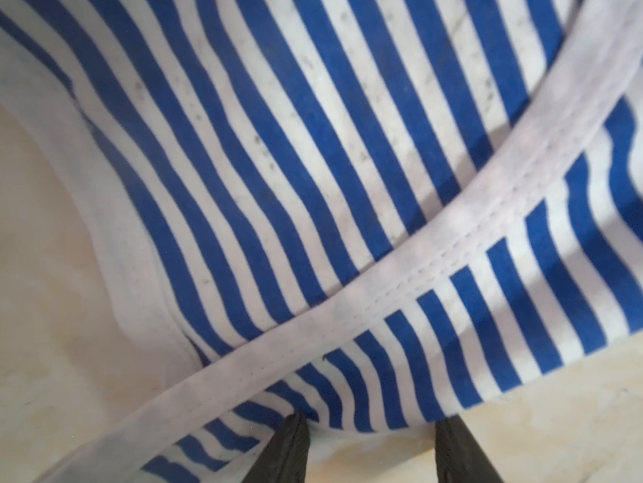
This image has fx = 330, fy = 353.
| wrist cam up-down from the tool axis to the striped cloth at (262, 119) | 80 millimetres up |
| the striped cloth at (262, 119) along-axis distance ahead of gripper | 11 millimetres |
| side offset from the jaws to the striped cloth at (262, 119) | 21 millimetres to the left |
